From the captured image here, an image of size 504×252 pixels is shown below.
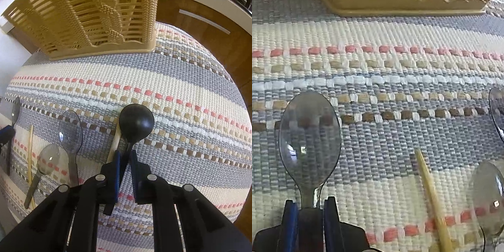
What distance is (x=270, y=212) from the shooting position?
118mm

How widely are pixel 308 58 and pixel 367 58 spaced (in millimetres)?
41

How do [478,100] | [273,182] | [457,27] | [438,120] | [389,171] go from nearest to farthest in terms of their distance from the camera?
[273,182]
[389,171]
[438,120]
[478,100]
[457,27]

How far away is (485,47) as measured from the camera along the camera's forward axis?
9.17 inches

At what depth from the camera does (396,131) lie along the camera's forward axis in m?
0.160

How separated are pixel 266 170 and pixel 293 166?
0.052ft

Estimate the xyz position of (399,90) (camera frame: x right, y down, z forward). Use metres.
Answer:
(0.015, -0.024, 0.176)

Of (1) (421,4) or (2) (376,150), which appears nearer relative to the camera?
(2) (376,150)

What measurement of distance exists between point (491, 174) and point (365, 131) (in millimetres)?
94

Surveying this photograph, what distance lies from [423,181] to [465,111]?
2.63 inches

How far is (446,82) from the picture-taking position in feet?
0.632

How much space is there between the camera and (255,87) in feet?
0.481

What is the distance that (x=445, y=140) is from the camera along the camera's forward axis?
0.554 feet

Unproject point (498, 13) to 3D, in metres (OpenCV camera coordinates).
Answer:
(0.158, -0.138, 0.280)

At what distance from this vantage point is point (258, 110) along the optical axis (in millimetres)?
140

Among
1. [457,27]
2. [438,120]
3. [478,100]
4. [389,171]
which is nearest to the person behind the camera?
[389,171]

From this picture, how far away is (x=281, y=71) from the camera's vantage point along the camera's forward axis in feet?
0.514

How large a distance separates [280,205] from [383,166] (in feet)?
0.200

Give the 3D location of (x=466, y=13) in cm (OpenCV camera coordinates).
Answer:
(9.9, -11.6, 24.6)

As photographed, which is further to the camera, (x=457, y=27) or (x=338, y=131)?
(x=457, y=27)

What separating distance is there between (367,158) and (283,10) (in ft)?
0.440

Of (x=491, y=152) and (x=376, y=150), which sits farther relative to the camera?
(x=491, y=152)

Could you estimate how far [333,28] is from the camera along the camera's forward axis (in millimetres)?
187
